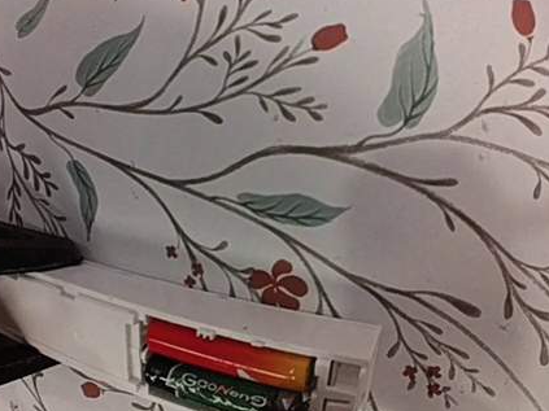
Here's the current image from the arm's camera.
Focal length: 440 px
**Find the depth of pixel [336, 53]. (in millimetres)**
106 mm

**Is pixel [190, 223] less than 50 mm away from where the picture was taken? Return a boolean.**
False

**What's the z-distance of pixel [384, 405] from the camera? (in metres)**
0.112 m

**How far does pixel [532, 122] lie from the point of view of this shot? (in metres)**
0.091 m

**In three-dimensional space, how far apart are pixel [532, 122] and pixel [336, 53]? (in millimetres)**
51 mm

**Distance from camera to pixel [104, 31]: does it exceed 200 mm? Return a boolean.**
False

